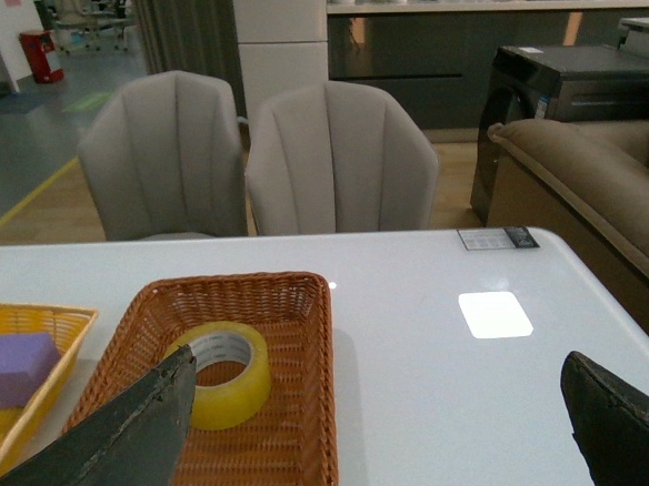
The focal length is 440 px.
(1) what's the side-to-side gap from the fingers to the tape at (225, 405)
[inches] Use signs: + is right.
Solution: -5.1
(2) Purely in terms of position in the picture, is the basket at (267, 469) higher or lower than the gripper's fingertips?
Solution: lower
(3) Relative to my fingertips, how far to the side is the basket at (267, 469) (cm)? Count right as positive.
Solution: -8.2
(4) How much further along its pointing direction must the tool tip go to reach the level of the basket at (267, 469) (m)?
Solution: 0.194
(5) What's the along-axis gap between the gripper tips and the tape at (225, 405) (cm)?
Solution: 24.4
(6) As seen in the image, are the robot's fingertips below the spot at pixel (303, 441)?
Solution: no
